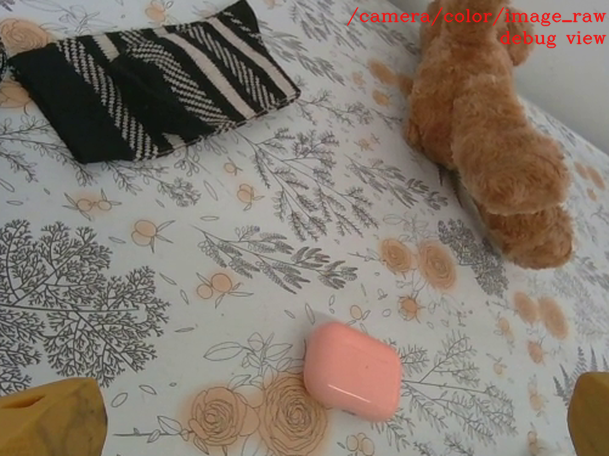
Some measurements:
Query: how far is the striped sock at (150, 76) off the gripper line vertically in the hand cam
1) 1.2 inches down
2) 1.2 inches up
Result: 2
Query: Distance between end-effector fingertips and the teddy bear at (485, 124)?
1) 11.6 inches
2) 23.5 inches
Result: 1
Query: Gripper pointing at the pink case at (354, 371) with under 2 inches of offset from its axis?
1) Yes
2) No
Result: 2
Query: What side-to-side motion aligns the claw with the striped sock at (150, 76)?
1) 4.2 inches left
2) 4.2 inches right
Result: 1
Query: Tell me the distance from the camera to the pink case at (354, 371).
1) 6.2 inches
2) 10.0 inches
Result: 2
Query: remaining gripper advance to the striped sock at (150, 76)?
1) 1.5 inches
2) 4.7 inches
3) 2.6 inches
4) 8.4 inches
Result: 4
